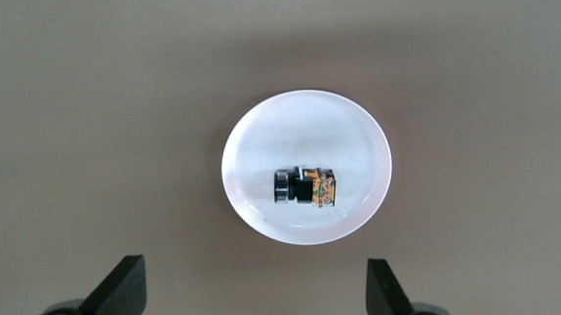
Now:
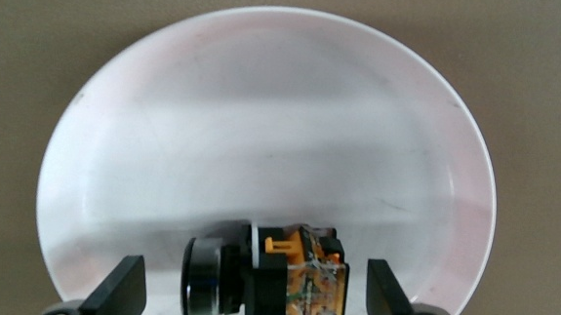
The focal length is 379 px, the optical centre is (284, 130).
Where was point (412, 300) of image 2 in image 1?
[364, 199]
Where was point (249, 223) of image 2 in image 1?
[297, 166]
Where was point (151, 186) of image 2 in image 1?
[259, 153]
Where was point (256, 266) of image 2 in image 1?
[301, 180]
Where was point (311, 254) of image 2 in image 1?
[321, 176]
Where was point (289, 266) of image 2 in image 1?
[313, 180]
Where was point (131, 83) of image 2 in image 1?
[255, 114]
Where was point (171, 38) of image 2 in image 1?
[272, 100]
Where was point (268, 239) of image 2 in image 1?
[305, 171]
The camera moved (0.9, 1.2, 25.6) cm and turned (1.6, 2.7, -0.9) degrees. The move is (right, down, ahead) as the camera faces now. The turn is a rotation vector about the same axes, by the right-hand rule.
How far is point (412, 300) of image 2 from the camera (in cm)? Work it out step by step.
Same point in image 1: (364, 199)
Lens distortion: small
Corrected for the turn = (364, 199) rotated by (-1.6, -2.7, 0.9) degrees = (345, 210)
Disparity in y = 210 − 300 = -90 px
Pixels from centre = 210 − 130 = 80 px
Depth = (focal length × move down − pixels from centre × move ahead) / disparity = (379 × 1.2 − 80 × 25.6) / (-90) = (454.8 − 2048) / (-90) = -1593.2 / (-90) = 17.7 cm
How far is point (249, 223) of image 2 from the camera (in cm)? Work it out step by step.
Same point in image 1: (297, 166)
Lens distortion: small
Corrected for the turn = (297, 166) rotated by (-1.6, -2.7, 0.9) degrees = (278, 177)
Disparity in y = 177 − 223 = -46 px
Pixels from centre = 177 − 130 = 47 px
Depth = (focal length × move down − pixels from centre × move ahead) / disparity = (379 × 1.2 − 47 × 25.6) / (-46) = (454.8 − 1203.2) / (-46) = -748.4 / (-46) = 16.3 cm
